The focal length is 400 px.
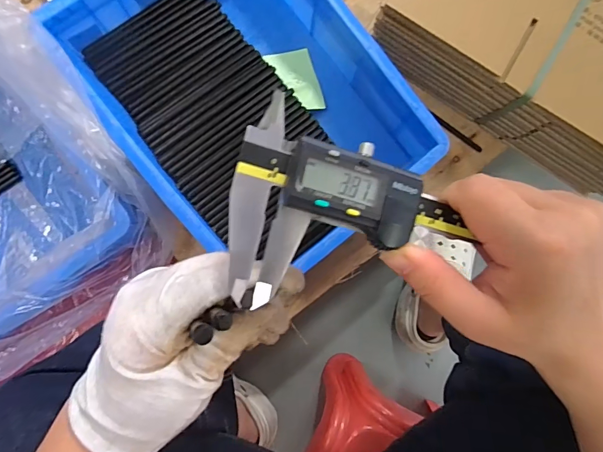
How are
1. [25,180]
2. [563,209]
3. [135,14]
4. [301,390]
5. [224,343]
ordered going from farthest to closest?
[301,390] > [25,180] > [135,14] > [224,343] > [563,209]

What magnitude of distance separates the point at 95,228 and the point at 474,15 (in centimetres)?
50.8

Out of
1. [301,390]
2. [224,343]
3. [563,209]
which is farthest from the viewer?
[301,390]

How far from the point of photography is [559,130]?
488 millimetres

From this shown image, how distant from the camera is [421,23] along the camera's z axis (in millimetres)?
457

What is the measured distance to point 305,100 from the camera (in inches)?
22.06

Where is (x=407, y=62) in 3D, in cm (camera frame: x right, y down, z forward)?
(14.8, -22.6, 54.0)

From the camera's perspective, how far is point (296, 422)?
68.9 cm

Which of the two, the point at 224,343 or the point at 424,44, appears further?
the point at 424,44

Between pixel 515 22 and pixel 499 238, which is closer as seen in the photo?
pixel 499 238

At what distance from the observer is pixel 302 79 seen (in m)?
0.563

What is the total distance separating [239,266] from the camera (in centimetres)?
15.5

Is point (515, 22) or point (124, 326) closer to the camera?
point (124, 326)

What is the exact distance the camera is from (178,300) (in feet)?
0.569

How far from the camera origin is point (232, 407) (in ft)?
1.705

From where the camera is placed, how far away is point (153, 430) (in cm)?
19.2

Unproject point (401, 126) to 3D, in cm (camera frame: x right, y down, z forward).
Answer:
(13.6, -13.3, 52.3)

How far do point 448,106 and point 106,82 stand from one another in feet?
1.554

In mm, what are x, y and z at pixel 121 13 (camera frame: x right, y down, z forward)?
(-224, -268, 523)

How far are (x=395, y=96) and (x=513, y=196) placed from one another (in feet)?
1.170

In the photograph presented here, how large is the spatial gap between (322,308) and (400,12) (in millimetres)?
471

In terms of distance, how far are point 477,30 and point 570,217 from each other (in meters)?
0.397

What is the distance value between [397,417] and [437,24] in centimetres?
51.3
